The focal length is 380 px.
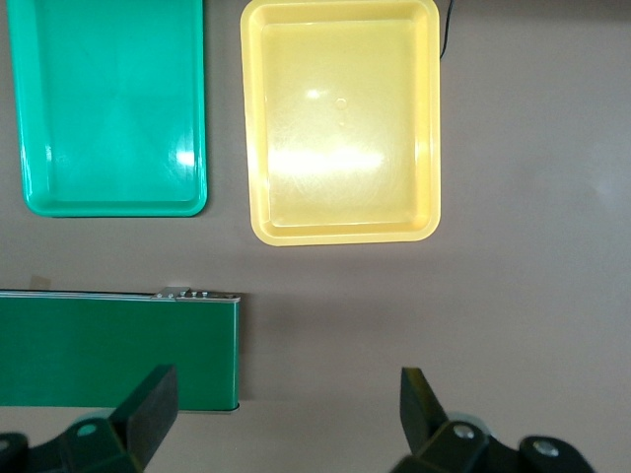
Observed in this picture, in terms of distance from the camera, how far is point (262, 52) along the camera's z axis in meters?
0.530

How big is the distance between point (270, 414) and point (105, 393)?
0.234 meters

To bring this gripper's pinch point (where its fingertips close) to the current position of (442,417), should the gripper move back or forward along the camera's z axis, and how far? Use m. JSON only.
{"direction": "back", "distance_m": 0.048}

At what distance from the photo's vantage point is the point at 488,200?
0.557 metres

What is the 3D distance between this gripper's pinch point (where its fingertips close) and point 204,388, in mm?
400

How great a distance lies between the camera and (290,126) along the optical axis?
54.1 cm

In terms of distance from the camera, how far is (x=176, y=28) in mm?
525

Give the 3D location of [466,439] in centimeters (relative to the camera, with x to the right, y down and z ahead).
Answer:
(4.0, 5.4, 10.0)

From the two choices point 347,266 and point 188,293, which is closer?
point 188,293

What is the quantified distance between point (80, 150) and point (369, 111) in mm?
415

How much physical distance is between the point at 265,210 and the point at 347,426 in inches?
14.00

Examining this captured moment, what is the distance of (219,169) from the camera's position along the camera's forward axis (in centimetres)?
54.5

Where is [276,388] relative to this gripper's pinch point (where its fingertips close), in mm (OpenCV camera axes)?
(-52, 170, 417)

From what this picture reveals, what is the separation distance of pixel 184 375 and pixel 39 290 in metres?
0.264

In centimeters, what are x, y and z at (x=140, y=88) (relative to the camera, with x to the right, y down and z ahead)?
(-25.0, -21.1, 53.2)

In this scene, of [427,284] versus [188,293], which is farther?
[427,284]

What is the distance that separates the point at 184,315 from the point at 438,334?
368 millimetres

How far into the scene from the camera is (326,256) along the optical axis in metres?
0.561

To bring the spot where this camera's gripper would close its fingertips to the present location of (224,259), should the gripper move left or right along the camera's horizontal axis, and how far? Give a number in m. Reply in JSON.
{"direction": "left", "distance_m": 0.126}

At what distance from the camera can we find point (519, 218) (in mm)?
561

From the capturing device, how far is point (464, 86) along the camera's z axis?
21.25 inches

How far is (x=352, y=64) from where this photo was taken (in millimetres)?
535

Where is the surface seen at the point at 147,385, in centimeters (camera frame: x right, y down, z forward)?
(-5.9, 5.1, 13.0)

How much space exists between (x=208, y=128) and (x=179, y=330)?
0.281 meters
